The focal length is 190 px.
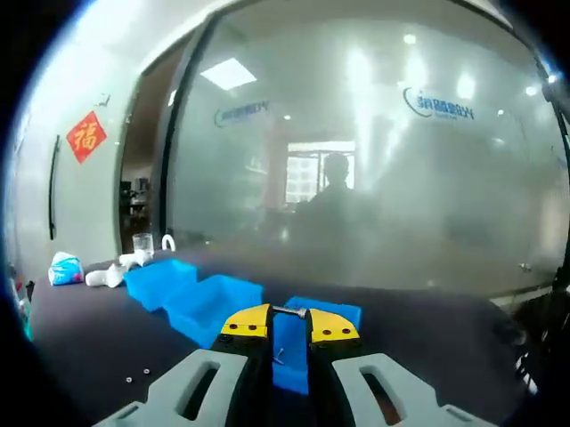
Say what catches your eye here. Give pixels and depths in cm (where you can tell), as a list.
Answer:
- screw (289, 311): 11.1 cm
- blue bin (343, 313)

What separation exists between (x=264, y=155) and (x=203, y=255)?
1.398 feet

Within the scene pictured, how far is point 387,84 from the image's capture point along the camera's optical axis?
0.39 meters

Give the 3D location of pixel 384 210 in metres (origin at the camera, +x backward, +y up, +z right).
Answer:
(-0.438, 0.024, 0.226)

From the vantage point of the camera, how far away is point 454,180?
0.36 meters

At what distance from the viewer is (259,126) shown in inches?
21.10

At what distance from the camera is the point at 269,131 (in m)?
0.53

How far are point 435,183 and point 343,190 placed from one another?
25.6cm

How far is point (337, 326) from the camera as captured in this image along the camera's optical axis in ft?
0.26

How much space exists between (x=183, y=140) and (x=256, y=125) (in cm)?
39.2

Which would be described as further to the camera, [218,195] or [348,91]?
[218,195]

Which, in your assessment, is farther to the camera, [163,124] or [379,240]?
[163,124]

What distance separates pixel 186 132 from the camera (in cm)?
66.1

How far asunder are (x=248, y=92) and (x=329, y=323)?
0.70 meters

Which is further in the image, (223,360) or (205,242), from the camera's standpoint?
(205,242)

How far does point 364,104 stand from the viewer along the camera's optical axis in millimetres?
423

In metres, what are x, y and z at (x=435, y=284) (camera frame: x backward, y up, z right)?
(-0.395, -0.179, 0.394)

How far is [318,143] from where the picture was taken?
0.48m
